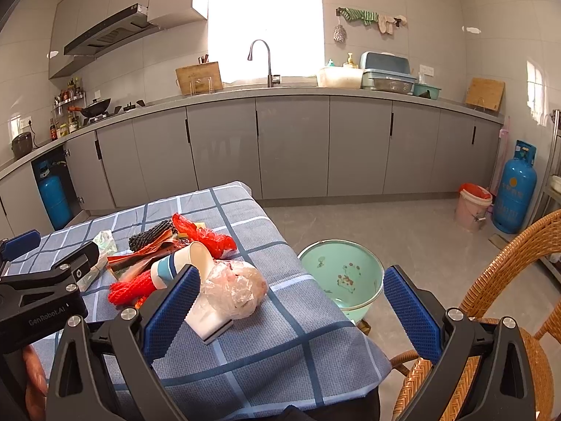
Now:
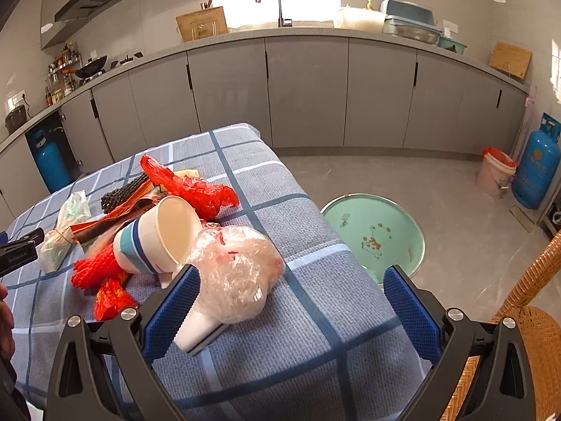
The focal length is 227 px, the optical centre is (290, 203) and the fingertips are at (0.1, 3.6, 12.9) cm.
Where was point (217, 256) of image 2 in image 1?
[228, 276]
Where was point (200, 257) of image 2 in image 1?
[218, 275]
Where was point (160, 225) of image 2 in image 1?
[191, 259]
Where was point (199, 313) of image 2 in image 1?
[215, 311]
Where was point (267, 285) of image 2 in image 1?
[256, 297]
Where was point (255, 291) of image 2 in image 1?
[250, 295]
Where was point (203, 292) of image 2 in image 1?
[218, 297]
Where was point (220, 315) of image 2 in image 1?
[228, 312]
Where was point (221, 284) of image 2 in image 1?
[230, 291]
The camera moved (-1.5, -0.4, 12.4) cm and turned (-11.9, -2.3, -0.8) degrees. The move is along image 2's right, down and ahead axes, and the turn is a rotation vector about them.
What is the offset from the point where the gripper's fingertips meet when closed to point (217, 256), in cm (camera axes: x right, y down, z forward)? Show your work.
Match in image 1: (228, 276)
Lens distortion: too large to triangulate
Estimated depth ≈ 14.3 cm
Right of the camera ≈ -4.9 cm
Down from the camera ≈ 3.5 cm
From the fingertips = (right, down, depth) − fingertips = (-4.9, 3.5, 14.3) − (0.1, 3.6, 12.9) = (-5.0, -0.1, 1.4) cm
Between the fingers? maybe
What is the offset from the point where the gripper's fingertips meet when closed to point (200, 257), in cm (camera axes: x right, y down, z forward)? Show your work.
Match in image 1: (218, 275)
Lens distortion: too large to triangulate
Estimated depth ≈ 14.2 cm
Right of the camera ≈ -6.1 cm
Down from the camera ≈ 3.6 cm
From the fingertips = (right, down, depth) − fingertips = (-6.1, 3.6, 14.2) − (0.1, 3.6, 12.9) = (-6.2, 0.0, 1.3) cm
Between the fingers? no
